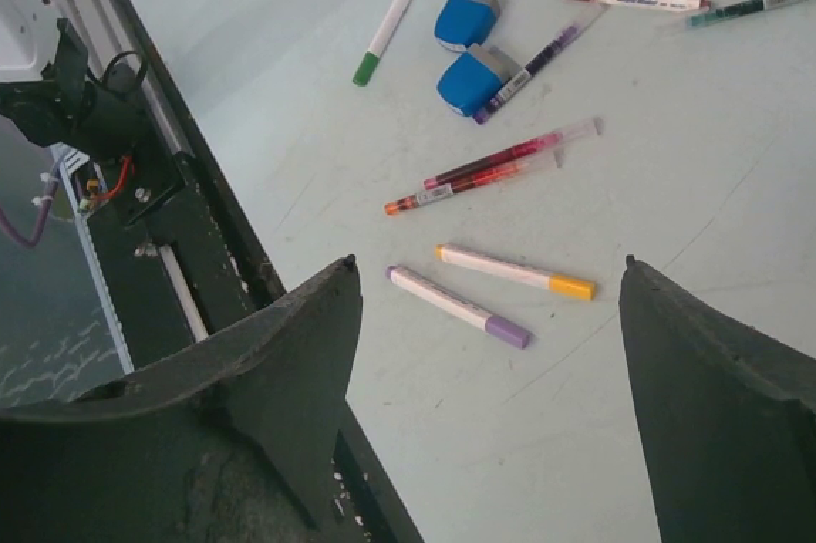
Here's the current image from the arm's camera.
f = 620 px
If you stood in front of the camera looking at it, would the purple pen near (572, 31) be on your left? Answer: yes
If the purple pen near (572, 31) slid a bit leftward in the camera's view, would the room between it and the gripper become larger or smaller? Answer: smaller
Treating the image as a 2D array with row 0 at the bottom, is the purple-capped marker near (492, 323) in a higher-numbered row than the purple pen near (572, 31)? Answer: no
